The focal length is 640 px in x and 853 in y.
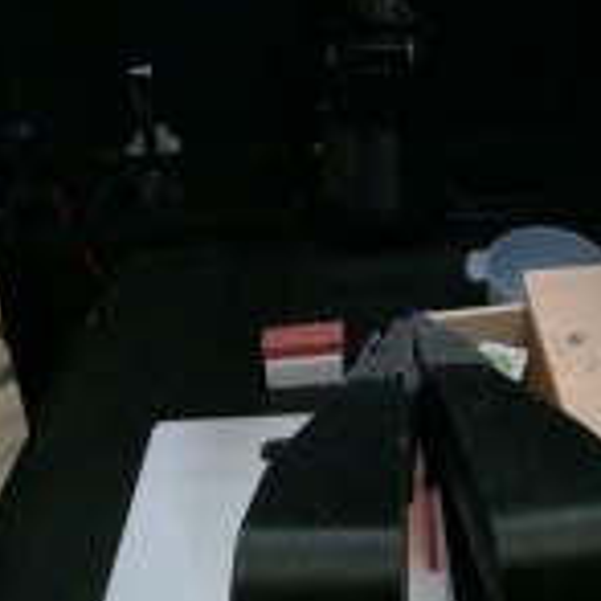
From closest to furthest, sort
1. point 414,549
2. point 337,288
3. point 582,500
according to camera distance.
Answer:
point 582,500, point 414,549, point 337,288

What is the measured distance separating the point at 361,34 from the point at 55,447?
411 millimetres

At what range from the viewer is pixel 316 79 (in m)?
0.913

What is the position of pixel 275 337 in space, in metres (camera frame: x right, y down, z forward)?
(-0.021, 0.025, 0.597)

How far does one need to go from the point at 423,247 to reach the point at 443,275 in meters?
0.055

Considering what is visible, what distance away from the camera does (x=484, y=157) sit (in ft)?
2.835

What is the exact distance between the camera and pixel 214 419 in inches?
22.18

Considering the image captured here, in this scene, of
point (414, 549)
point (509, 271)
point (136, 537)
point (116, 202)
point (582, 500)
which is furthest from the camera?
point (116, 202)

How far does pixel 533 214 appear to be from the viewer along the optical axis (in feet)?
2.478

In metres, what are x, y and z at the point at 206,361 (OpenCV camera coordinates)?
(-0.086, 0.043, 0.619)

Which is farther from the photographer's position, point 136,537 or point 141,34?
point 141,34

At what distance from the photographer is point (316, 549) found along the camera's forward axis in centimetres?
7.3

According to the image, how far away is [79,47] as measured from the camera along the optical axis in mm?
924

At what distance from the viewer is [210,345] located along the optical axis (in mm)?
635

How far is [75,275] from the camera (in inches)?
39.02

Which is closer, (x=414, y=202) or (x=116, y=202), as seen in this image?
(x=414, y=202)

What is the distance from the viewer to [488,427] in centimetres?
9.1

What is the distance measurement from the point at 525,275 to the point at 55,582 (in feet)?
1.216

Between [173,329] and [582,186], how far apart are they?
20.56 inches

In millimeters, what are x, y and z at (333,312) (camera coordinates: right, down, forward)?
(34, 9, 653)

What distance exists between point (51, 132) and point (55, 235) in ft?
0.733

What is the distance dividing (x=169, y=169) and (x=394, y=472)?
2.821 ft

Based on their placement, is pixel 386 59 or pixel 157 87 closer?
pixel 386 59
